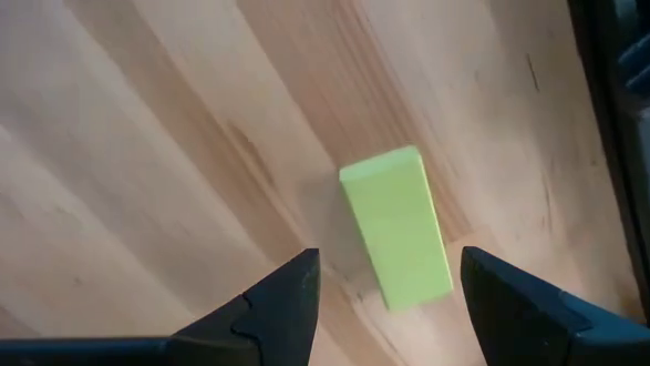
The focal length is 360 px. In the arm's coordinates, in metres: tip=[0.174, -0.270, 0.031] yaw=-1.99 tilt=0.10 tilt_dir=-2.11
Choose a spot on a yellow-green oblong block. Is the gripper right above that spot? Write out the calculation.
Yellow-green oblong block: at (395, 226)
Going straight down, the gripper lands at: (381, 223)
Error right in the image ≈ 0.005 m
Error up in the image ≈ -0.002 m
Image right, in the arm's axes = (cos(yaw), sin(yaw)) = (cos(-1.99), sin(-1.99)) = (-0.407, -0.913)
Image up, in the arm's axes = (-sin(yaw), cos(yaw)) = (0.913, -0.407)
Move = error right × image right + error up × image up = 0.005 × (-0.407, -0.913) + (-0.002) × (0.913, -0.407) = (-0.004, -0.004) m
Goal = tip + move = (0.174, -0.270) + (-0.004, -0.004) = (0.170, -0.274) m
Length of the move = √((-0.004)² + (-0.004)²) = 0.006 m
Lined up (within 0.02 m)? 0.006 < 0.02, so yes
